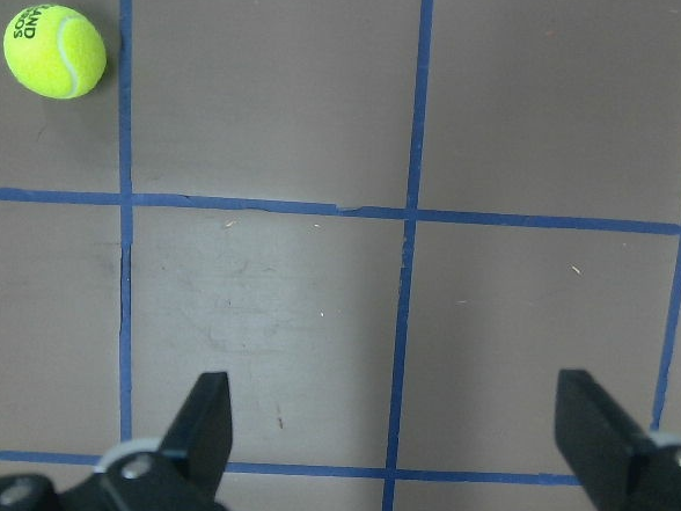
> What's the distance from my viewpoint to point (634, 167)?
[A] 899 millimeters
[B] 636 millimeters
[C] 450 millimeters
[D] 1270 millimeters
[C]
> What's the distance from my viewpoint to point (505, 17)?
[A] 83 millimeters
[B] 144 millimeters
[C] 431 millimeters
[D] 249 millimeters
[C]
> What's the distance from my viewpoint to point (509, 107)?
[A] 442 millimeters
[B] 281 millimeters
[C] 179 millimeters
[A]
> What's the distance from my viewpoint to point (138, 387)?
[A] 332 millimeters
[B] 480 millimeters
[B]
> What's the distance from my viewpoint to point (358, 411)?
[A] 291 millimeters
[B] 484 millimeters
[B]
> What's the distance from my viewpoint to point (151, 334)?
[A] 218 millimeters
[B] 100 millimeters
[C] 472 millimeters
[C]
